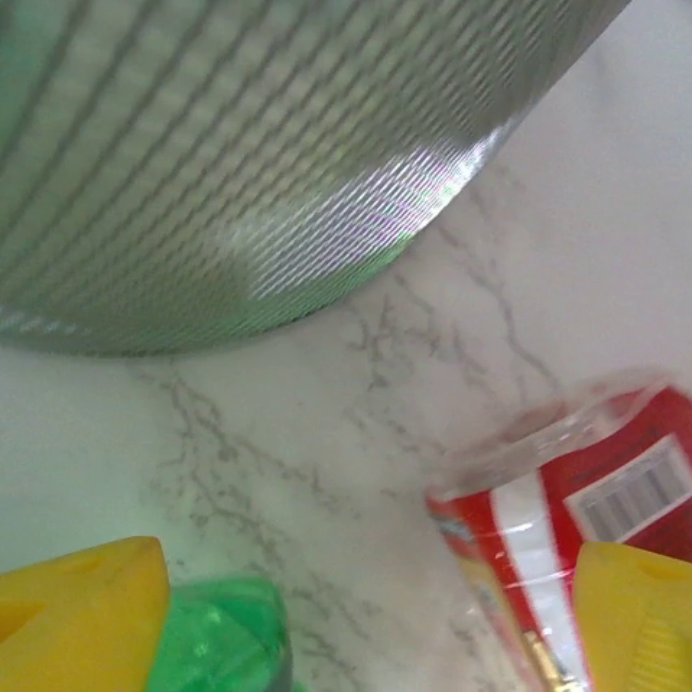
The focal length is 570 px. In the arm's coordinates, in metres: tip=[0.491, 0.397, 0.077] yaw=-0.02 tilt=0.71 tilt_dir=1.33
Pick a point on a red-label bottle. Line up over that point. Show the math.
Red-label bottle: at (600, 490)
Going straight down, the gripper lands at: (331, 544)
Gap right in the image ≈ 0.041 m
Gap up in the image ≈ 0.013 m
Image right, in the arm's axes = (cos(yaw), sin(yaw)) = (cos(-0.02), sin(-0.02)) = (1.000, -0.020)
Image up, in the arm's axes = (-sin(yaw), cos(yaw)) = (0.020, 1.000)
Move = gap right × image right + gap up × image up = 0.041 × (1.000, -0.020) + 0.013 × (0.020, 1.000) = (0.041, 0.012) m
Goal = tip + move = (0.491, 0.397) + (0.041, 0.012) = (0.532, 0.409) m
Length of the move = √(0.041² + 0.012²) = 0.043 m
Lined up before moving (within 0.02 m)? 0.043 ≥ 0.02, so no
